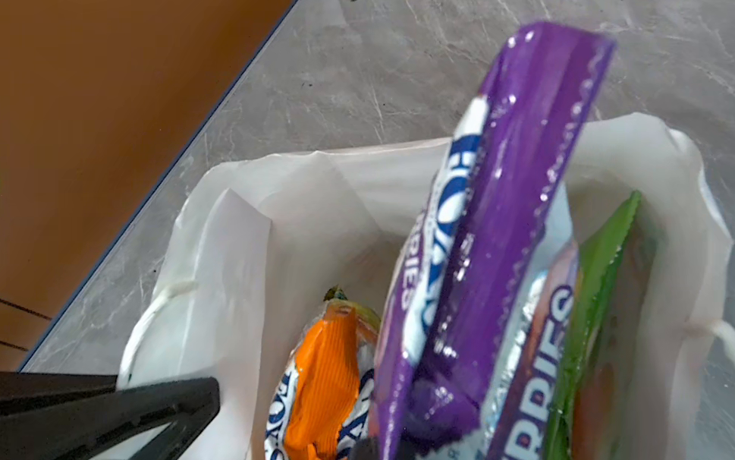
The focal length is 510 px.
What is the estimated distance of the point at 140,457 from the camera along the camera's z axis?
0.605 feet

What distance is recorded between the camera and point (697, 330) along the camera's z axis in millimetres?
143

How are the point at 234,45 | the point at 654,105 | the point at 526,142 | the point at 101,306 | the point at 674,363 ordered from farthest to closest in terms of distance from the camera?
the point at 234,45 → the point at 101,306 → the point at 654,105 → the point at 674,363 → the point at 526,142

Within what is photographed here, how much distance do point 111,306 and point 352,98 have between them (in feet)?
1.027

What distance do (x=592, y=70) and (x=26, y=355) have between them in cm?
65.2

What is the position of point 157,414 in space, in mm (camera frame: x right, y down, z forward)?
(-69, 55, 178)

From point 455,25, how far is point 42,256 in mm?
496

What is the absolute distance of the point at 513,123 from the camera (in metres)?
0.088

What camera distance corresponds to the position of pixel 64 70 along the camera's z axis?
1.582ft

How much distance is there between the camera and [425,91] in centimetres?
52.7

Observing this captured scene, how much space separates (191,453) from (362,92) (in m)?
0.416

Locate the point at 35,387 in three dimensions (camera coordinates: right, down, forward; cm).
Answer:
(-10.0, 4.3, 16.3)

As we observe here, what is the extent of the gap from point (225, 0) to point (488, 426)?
0.610 m

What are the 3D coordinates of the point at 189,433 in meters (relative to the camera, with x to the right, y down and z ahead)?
(-0.062, 0.065, 0.191)

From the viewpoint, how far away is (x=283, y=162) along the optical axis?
19.6 cm

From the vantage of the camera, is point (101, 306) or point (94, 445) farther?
point (101, 306)

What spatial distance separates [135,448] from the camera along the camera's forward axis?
185mm

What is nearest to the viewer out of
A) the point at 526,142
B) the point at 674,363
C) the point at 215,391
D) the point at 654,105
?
the point at 526,142

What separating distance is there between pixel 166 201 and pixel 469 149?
525 mm

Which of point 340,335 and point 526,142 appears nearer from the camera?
point 526,142

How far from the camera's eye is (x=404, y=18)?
576 mm

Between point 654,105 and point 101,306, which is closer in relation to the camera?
point 654,105

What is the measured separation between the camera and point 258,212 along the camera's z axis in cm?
21.2
